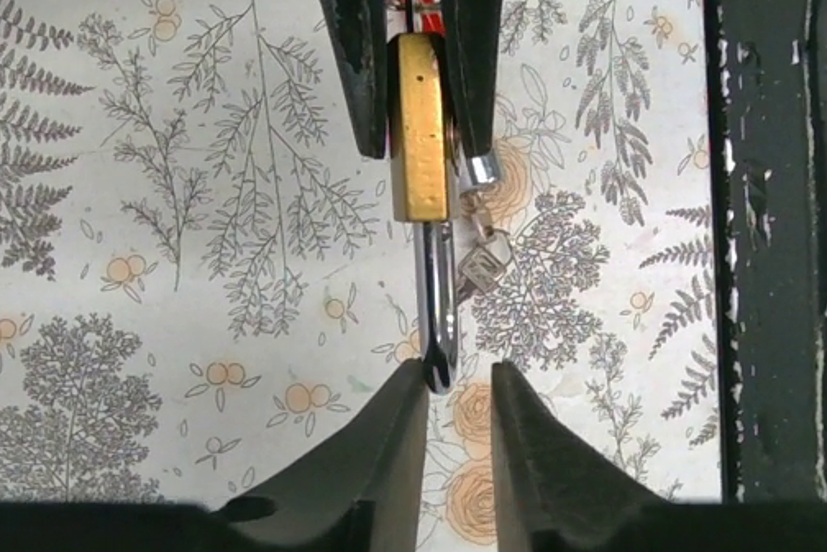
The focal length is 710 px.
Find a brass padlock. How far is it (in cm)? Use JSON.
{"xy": [420, 110], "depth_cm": 11.7}
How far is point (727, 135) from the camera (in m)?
0.33
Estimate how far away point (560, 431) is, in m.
0.10
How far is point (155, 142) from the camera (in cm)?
30.3
